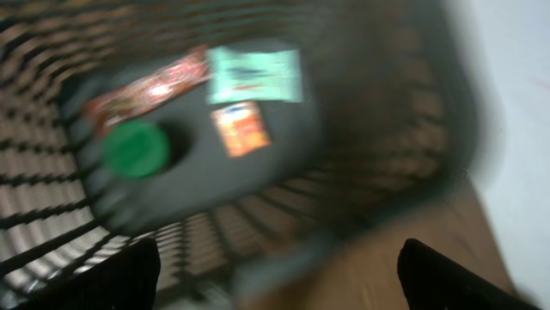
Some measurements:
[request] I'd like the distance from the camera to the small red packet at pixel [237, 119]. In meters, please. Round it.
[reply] Estimated at 0.43 m.
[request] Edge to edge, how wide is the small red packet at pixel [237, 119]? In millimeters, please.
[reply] Best guess: 67 mm.
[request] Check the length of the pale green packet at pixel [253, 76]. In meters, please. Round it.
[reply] It comes to about 0.14 m.
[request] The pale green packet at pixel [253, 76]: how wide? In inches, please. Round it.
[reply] About 3 in across.
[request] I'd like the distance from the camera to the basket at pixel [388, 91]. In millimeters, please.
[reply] It's roughly 306 mm from the lens.
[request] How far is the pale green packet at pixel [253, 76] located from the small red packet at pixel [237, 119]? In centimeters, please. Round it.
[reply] I'd say 7 cm.
